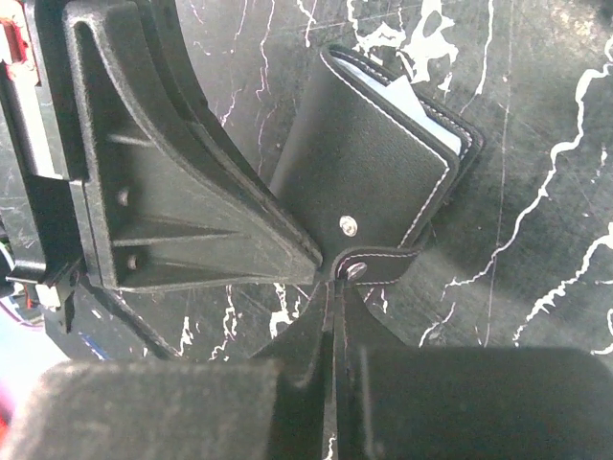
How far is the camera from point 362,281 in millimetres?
149

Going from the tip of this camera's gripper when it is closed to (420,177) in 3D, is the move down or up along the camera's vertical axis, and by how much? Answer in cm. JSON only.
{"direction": "up", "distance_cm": 3.8}

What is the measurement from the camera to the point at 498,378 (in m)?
0.031

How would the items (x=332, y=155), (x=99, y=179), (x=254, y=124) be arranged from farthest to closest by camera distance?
1. (x=254, y=124)
2. (x=332, y=155)
3. (x=99, y=179)

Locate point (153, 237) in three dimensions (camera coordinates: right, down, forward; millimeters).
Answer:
(-56, 3, 158)

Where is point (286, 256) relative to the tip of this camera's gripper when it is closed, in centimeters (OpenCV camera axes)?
(-1.9, -1.0, 2.4)

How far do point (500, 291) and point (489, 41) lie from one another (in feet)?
0.320

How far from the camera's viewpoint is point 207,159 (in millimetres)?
151

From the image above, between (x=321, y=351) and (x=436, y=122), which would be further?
(x=436, y=122)

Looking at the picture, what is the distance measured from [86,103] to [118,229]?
0.153ft

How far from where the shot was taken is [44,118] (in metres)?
0.120

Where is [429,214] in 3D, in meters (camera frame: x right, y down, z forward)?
(0.043, -0.005, 0.141)

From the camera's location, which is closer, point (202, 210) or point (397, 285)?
point (202, 210)

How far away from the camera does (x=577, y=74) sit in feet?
0.426

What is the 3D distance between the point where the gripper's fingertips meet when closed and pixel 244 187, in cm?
5.3

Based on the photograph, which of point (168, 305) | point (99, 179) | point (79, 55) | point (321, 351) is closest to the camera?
point (321, 351)

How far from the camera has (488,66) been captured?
146 millimetres

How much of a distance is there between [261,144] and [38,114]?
11.5 centimetres

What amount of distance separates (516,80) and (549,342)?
0.104 m

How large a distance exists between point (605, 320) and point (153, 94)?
0.177 meters

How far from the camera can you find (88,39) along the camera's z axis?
11.7 cm

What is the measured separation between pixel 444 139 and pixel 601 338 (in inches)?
3.88

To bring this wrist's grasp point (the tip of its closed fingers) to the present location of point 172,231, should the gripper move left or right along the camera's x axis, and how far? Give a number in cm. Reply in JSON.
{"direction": "left", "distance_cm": 6.1}

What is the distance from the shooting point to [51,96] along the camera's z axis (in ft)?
0.381

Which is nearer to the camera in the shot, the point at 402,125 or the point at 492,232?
the point at 402,125

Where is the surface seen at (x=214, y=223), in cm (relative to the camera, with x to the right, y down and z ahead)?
(-3.5, -0.2, 16.4)

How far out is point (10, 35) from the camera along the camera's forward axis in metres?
0.108
